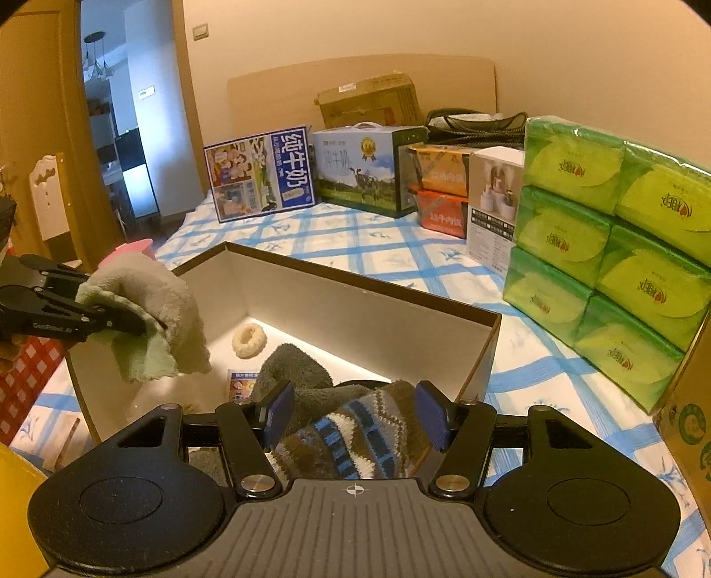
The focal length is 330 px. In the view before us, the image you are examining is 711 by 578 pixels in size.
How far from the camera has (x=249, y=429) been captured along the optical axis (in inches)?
3.38

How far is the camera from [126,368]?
9.31 inches

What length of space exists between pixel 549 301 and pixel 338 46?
1550mm

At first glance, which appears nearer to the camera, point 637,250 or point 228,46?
point 637,250

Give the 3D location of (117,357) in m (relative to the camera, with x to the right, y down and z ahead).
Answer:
(-0.210, 0.045, 0.237)

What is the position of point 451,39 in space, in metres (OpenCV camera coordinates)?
(0.472, -1.318, 1.198)

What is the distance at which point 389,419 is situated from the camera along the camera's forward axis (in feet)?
0.77

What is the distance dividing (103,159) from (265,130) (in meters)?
2.40

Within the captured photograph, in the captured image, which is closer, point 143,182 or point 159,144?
point 159,144

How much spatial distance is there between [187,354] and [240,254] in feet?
0.53

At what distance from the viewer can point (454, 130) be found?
1119 millimetres

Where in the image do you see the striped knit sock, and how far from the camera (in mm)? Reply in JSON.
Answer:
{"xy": [355, 431], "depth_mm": 226}

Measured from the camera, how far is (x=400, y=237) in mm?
638

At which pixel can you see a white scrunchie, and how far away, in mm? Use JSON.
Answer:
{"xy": [249, 340], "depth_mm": 397}

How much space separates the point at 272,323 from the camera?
16.88 inches

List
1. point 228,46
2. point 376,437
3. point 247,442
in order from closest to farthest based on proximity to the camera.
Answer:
1. point 247,442
2. point 376,437
3. point 228,46

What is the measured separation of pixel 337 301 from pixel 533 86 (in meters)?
1.39

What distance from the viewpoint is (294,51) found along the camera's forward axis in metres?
1.24

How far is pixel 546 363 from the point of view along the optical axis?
325mm
